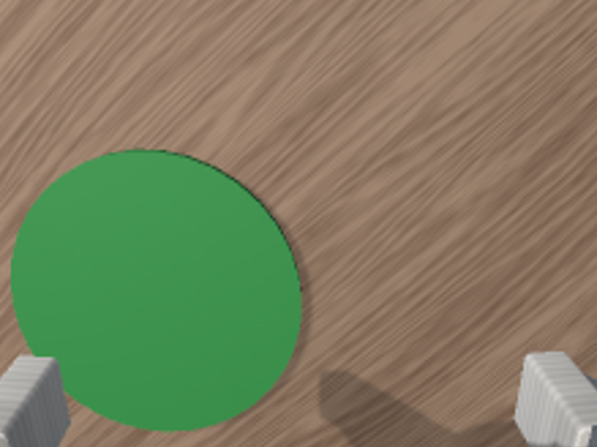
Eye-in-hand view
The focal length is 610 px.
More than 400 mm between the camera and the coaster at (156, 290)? nope
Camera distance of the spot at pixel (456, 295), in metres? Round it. 0.19 m
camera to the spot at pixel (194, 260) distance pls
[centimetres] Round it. 18 cm
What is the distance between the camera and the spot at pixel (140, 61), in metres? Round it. 0.17 m
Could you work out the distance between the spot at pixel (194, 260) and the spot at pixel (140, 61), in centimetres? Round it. 6 cm
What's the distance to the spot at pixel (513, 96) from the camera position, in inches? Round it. 7 in
